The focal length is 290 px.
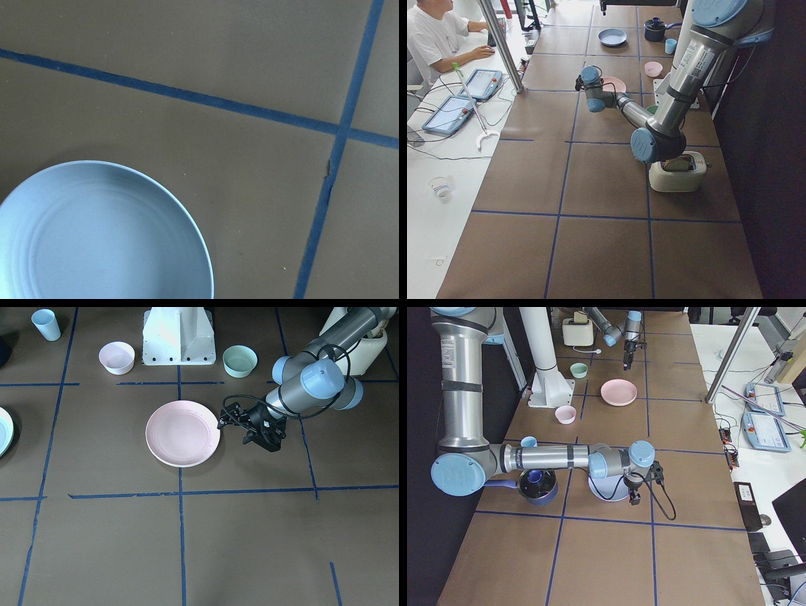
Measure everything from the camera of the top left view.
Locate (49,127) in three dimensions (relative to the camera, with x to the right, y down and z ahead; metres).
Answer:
(-0.157, -0.022, 0.299)

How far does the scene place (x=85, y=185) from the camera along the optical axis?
0.928 ft

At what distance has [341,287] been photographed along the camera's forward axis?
27.5 centimetres

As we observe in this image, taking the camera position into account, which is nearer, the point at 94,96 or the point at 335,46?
the point at 335,46

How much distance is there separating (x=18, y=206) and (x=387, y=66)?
1.212 feet

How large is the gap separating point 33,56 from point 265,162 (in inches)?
10.23

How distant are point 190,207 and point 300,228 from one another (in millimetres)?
107

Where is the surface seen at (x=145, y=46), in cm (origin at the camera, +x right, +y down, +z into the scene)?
(-5.4, -10.1, 28.5)

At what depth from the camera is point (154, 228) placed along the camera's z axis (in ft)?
0.939

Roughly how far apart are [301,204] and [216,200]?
81 mm

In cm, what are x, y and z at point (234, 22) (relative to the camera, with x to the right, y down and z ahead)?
(3.3, -12.1, 27.6)

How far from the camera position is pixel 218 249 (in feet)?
0.942

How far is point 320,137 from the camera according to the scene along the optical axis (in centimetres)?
27.2

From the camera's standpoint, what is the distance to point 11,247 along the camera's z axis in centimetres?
27.9

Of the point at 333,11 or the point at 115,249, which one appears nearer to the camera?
the point at 333,11

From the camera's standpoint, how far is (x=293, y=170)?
276 mm

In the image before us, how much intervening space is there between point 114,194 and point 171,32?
170 mm

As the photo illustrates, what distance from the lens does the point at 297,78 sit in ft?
0.892

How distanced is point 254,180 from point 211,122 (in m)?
0.070

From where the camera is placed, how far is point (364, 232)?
0.891 ft
